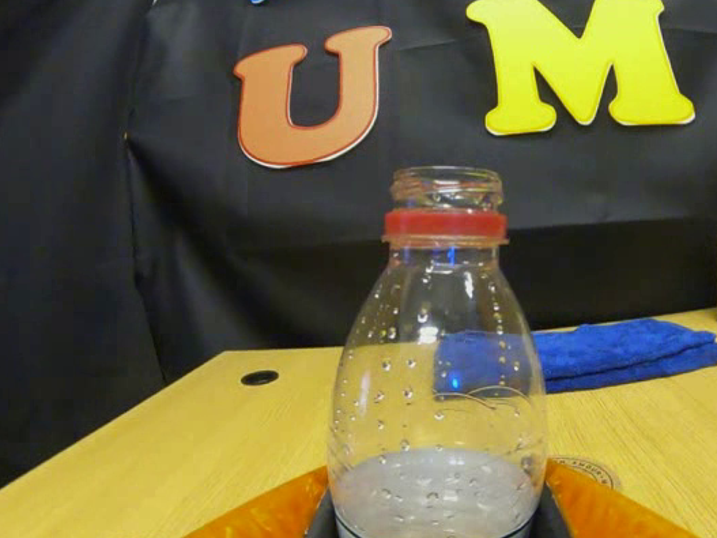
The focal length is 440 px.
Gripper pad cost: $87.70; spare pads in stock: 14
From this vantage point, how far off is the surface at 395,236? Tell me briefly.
Roughly 10.3 cm from the viewpoint.
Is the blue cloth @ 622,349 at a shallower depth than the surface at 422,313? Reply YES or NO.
NO
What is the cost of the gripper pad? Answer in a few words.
$87.70
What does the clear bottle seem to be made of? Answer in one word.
Plastic
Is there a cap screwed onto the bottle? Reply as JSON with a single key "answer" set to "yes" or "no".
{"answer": "no"}
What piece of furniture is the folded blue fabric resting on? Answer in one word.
Table
